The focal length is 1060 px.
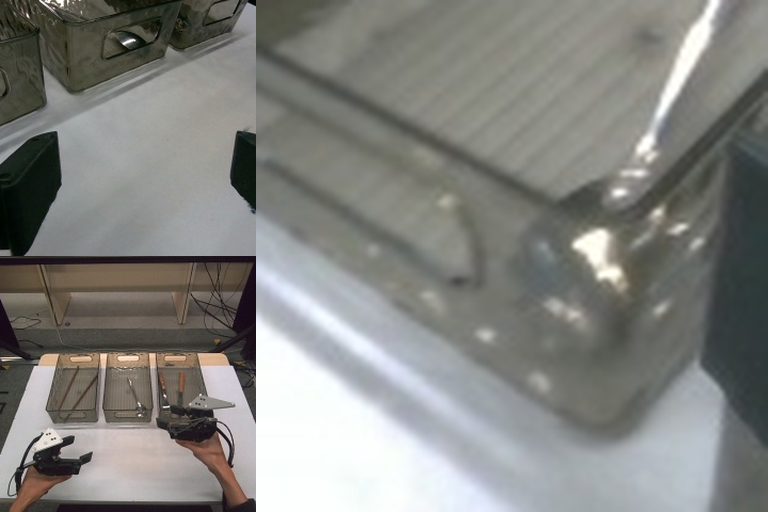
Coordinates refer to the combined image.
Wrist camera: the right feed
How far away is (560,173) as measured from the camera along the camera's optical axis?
31.3 centimetres

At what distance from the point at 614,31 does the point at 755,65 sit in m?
0.04

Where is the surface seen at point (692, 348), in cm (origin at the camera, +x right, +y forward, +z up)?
(4.0, 26.6, -2.1)

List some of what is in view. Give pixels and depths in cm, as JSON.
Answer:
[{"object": "metal utensil", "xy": [682, 75], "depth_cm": 33.8}]

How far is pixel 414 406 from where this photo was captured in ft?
0.87

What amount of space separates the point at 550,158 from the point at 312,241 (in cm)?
7.5

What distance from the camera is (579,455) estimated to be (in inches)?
10.12

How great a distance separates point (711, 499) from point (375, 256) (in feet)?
0.31

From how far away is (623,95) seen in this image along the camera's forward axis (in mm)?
333

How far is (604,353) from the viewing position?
233 millimetres

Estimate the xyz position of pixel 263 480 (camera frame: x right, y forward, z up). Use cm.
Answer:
(-5.9, 25.3, -5.3)

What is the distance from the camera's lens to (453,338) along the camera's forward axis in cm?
27.1

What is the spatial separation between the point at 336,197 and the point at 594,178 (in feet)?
0.26

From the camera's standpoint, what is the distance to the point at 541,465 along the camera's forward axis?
0.26 meters

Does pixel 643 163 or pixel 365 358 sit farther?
pixel 643 163

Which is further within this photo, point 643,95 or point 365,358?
point 643,95

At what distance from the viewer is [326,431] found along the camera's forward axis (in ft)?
0.86
